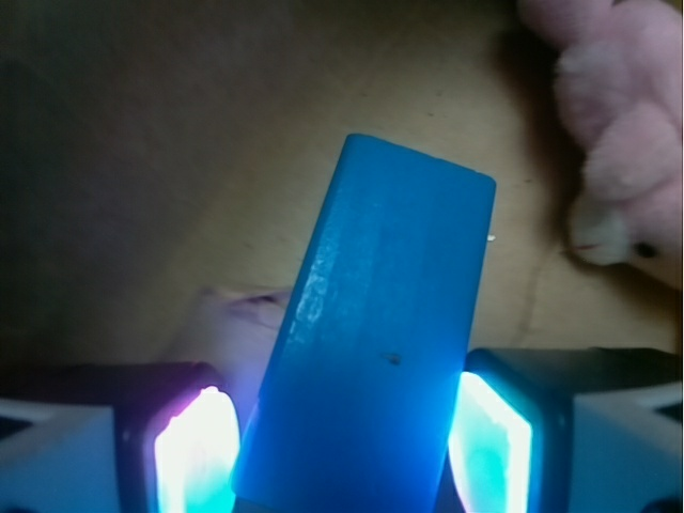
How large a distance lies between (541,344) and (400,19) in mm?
86

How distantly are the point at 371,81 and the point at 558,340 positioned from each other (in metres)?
0.073

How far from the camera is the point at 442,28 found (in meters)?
0.088

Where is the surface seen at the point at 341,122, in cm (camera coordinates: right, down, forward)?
(0.4, -3.3, 8.3)

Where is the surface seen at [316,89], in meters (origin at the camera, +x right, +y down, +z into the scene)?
(-0.002, -0.041, 0.084)

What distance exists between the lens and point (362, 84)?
84 mm

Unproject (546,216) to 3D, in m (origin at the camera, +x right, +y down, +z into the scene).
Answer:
(0.050, -0.010, 0.077)

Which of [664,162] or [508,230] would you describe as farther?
[508,230]

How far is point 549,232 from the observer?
0.250 ft

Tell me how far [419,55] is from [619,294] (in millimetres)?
73

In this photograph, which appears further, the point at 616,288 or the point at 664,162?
the point at 616,288

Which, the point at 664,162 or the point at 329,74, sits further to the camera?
the point at 329,74

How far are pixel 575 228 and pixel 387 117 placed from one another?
0.157ft

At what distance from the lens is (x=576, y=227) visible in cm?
7.1

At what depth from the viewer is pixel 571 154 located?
7.9 centimetres

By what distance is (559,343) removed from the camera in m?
0.072

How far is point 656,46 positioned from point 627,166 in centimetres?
2.1

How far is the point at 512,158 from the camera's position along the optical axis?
80 mm

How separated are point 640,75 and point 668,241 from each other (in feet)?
0.097

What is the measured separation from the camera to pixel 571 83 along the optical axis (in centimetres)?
6.2

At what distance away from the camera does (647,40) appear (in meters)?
0.050
